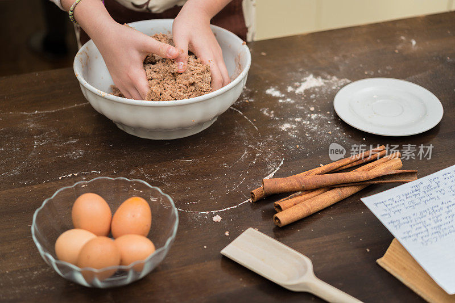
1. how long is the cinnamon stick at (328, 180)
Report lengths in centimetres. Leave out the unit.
19.0
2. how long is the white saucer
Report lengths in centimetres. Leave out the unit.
16.2
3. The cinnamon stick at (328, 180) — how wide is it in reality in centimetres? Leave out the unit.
1.6
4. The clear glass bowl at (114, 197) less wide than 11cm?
No.
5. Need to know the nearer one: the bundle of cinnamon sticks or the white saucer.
bundle of cinnamon sticks
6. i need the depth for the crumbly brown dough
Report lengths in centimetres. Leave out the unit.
87.1
